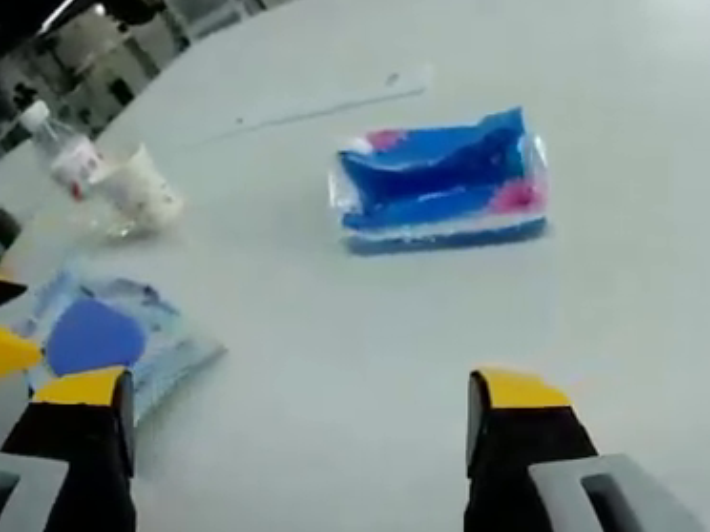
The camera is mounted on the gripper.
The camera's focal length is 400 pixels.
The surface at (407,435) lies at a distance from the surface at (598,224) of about fifteen centimetres.
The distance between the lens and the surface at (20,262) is forty-nine centimetres.
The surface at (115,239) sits forty centimetres from the camera.
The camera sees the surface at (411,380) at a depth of twenty centimetres.
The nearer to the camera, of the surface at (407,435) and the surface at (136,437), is the surface at (407,435).
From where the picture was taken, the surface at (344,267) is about twenty-six centimetres away.
